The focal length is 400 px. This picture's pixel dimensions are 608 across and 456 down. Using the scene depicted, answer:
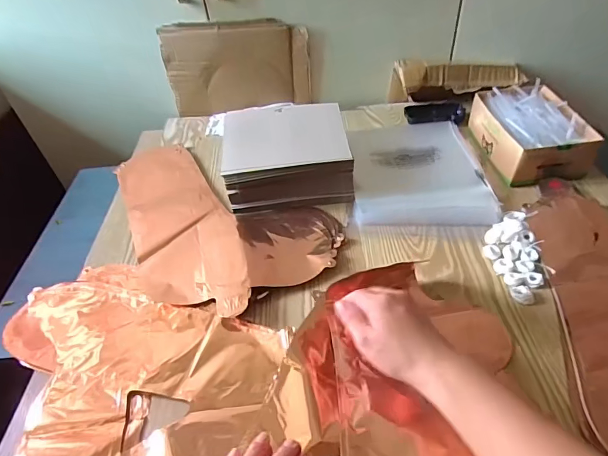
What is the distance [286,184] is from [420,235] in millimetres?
211

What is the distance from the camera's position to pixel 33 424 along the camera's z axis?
1.351ft

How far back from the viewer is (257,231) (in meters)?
0.586

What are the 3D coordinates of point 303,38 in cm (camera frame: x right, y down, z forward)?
(-0.1, -36.3, 76.4)

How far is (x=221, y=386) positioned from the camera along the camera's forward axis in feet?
1.408

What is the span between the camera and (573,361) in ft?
1.394

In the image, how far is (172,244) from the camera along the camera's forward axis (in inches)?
23.02

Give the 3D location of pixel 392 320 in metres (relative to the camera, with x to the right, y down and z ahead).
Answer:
(0.081, 0.085, 0.365)

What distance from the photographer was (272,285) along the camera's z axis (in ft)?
1.670

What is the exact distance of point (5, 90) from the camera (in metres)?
0.891

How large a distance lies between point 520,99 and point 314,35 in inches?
15.30

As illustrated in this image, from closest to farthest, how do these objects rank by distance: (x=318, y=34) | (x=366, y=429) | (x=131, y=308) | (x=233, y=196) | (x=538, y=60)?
(x=366, y=429) < (x=131, y=308) < (x=233, y=196) < (x=318, y=34) < (x=538, y=60)

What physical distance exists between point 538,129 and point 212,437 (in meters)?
0.625

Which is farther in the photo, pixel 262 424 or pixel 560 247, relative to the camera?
pixel 560 247

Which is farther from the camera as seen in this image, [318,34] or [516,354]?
[318,34]

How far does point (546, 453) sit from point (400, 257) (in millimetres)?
301

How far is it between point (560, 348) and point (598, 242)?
176mm

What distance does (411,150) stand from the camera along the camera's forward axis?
0.703 metres

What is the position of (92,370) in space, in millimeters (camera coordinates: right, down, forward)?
(-240, 161, 452)

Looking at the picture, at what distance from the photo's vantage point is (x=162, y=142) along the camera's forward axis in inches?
31.57

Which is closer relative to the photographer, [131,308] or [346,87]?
[131,308]

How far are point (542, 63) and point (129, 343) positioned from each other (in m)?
0.985

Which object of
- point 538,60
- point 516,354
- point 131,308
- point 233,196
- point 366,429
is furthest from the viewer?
point 538,60
